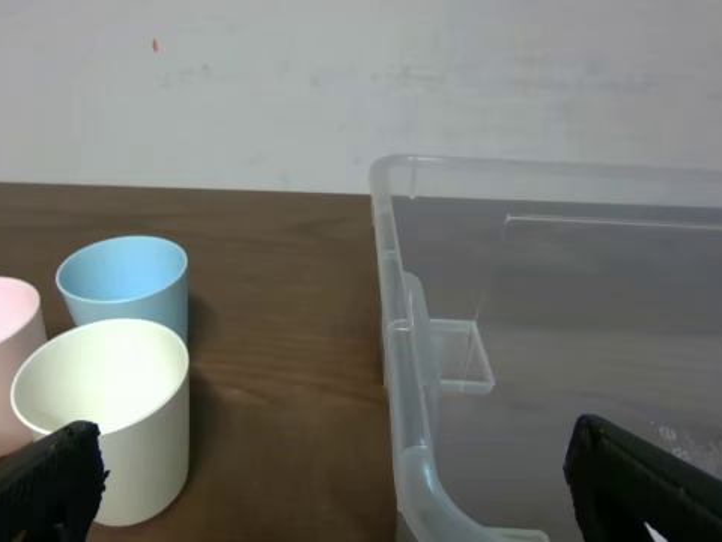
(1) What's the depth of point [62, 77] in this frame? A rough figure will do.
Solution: 51 centimetres
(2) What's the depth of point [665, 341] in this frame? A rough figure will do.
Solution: 40 centimetres
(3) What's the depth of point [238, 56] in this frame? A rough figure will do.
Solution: 51 centimetres
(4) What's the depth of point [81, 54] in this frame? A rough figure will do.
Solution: 50 centimetres
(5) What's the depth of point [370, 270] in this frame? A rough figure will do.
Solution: 47 centimetres
